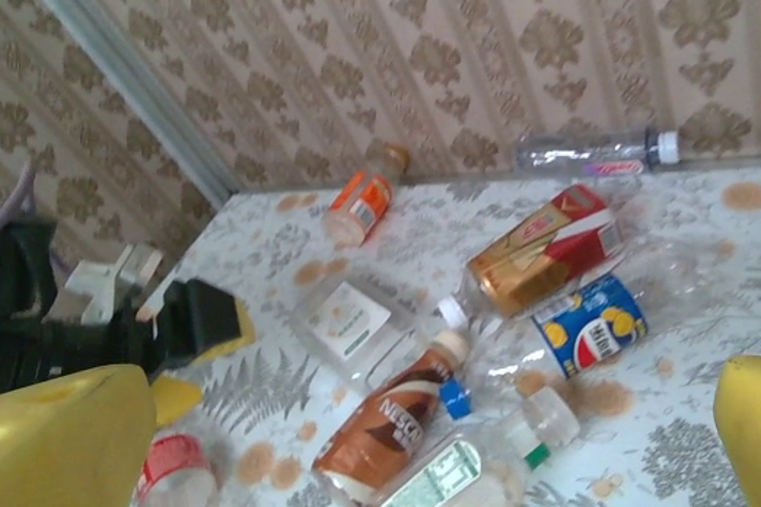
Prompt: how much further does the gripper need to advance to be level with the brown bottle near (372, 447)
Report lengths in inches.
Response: 9.2 inches

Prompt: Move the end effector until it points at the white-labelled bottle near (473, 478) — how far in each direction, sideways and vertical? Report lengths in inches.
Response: right 1.2 inches, then down 11.0 inches

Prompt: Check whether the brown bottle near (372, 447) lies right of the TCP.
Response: no

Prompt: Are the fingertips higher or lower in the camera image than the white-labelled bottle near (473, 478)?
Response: higher

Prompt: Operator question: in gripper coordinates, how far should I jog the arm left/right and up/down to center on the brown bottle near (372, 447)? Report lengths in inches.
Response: left 1.6 inches, then down 12.0 inches

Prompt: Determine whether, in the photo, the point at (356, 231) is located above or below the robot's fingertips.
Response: above

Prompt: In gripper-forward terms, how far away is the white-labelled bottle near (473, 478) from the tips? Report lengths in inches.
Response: 7.5 inches

